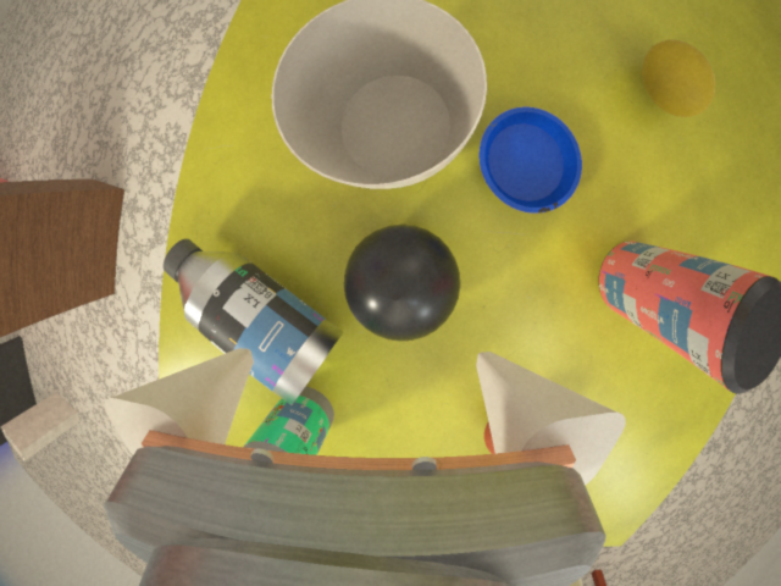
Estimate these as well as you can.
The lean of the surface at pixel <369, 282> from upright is 63 degrees.
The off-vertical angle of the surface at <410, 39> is 7 degrees.
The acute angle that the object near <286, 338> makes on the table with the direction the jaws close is 35 degrees.
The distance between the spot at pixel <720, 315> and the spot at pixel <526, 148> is 15.2 centimeters.
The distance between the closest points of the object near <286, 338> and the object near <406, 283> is 1.9 centimeters.
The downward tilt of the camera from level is 75 degrees.
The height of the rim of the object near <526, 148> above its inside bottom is 1.3 centimeters.
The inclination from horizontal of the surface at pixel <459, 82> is 82 degrees.
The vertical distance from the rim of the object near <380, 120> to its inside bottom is 8.0 centimeters.
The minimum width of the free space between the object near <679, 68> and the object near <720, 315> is 9.6 centimeters.
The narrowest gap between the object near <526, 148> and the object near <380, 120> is 1.4 centimeters.
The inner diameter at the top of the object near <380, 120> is 9.2 centimeters.
